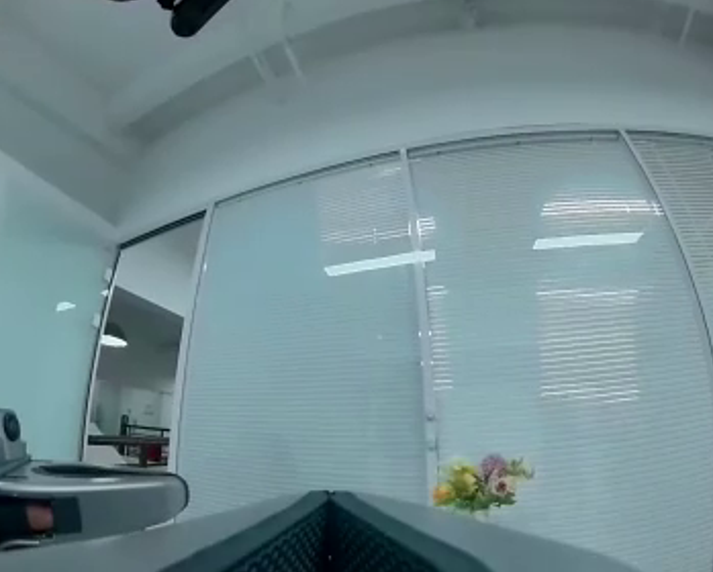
Q1. Which has the lower depth value, the surface at x=566, y=199 or the surface at x=503, y=150?
A1. In the depth comparison of the surface at x=566, y=199 and the surface at x=503, y=150, the closer one is the surface at x=566, y=199.

Q2. So how far away from us is the surface at x=419, y=362 in this picture?
A2. The surface at x=419, y=362 appears at a camera distance of 1.01 metres.

Q3. How much distance lies between the surface at x=503, y=150 and the surface at x=117, y=172, point to point?
A3. Measured in 3D, the distance from the surface at x=503, y=150 to the surface at x=117, y=172 is 2.71 metres.

Q4. Distance of the surface at x=397, y=125 from the lens?
A4. The distance from the camera to the surface at x=397, y=125 is 1.50 metres.

Q5. Of the two, the surface at x=319, y=219 and the surface at x=493, y=244, which is closest to the camera?
A5. Looking at the surface at x=319, y=219 and the surface at x=493, y=244, what sits nearer the lens is the surface at x=493, y=244.

